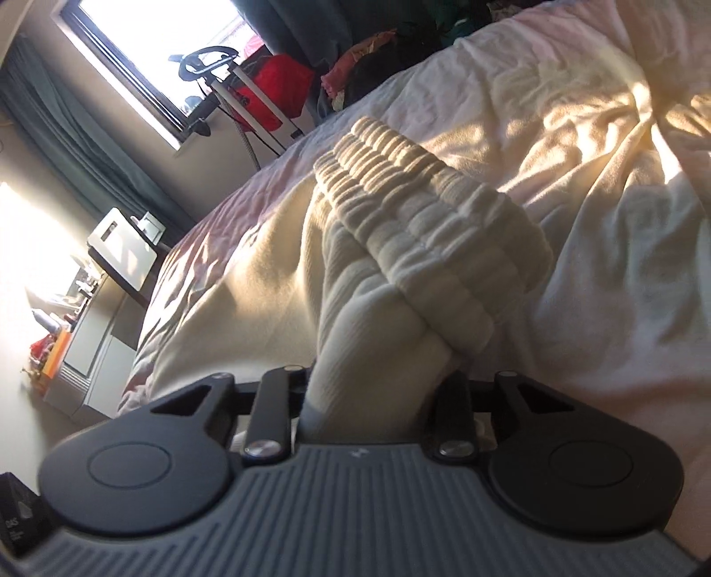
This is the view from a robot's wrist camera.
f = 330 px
> Give me the depth of the white chair at (121, 248). I need it in feet.
4.1 ft
> Give me the depth of the spot at (597, 100). I need it in feet.
0.8 ft
> Give me the depth of the spot at (115, 300). I need it in feet.
4.0 ft
> Give me the depth of the spot at (120, 287). I need it in feet.
4.2 ft
> Give me the depth of the spot at (129, 156). I need it in feet.
5.1 ft
